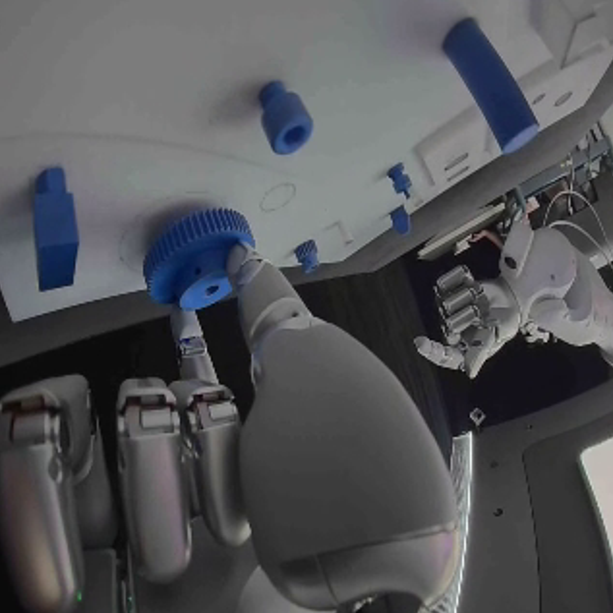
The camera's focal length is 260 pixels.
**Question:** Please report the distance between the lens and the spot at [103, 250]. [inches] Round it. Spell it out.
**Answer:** four inches

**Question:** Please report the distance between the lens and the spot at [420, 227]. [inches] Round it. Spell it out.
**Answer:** nineteen inches

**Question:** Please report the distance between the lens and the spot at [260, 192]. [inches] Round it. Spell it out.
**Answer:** five inches

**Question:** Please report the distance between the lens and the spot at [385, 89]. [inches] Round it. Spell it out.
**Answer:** four inches

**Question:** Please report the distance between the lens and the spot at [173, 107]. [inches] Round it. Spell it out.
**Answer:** two inches

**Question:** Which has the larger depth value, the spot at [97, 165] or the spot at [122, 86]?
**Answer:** the spot at [97, 165]

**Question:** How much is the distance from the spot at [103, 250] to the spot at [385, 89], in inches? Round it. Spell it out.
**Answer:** five inches

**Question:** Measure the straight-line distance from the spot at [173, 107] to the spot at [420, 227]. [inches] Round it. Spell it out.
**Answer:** twenty inches

